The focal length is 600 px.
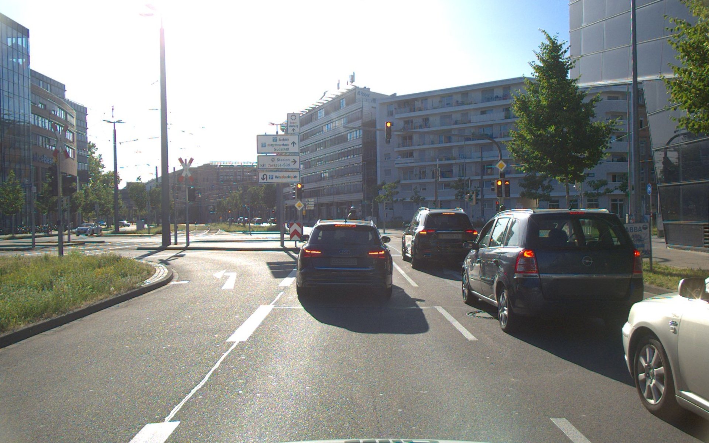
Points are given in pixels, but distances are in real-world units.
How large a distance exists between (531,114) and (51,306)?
1608cm

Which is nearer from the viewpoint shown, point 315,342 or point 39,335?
point 315,342

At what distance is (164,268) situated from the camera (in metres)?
17.7

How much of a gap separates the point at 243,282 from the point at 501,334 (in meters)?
8.04

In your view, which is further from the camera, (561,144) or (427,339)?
(561,144)

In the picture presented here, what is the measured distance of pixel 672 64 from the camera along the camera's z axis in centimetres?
1108

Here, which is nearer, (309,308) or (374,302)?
(309,308)

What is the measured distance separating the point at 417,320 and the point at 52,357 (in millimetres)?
4812

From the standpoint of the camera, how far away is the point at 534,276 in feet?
24.6

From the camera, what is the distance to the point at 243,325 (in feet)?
27.5

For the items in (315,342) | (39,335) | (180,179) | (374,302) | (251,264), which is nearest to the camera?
(315,342)

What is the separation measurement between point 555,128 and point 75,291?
52.5ft

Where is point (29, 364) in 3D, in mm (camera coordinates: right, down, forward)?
(-3649, 1541, 6572)

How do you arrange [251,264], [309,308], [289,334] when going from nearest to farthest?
[289,334] < [309,308] < [251,264]

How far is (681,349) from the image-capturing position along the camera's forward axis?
168 inches

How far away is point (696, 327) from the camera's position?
4105 mm

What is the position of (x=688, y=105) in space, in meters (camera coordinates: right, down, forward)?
(5.98, -1.96, 10.85)

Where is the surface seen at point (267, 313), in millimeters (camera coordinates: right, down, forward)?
(-1468, 1442, 9451)

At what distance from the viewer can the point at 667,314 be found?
4.53 metres

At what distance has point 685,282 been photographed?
481cm

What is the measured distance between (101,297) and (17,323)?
2.93 m

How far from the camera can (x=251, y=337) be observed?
7442 millimetres

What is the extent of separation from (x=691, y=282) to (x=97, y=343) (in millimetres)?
6702
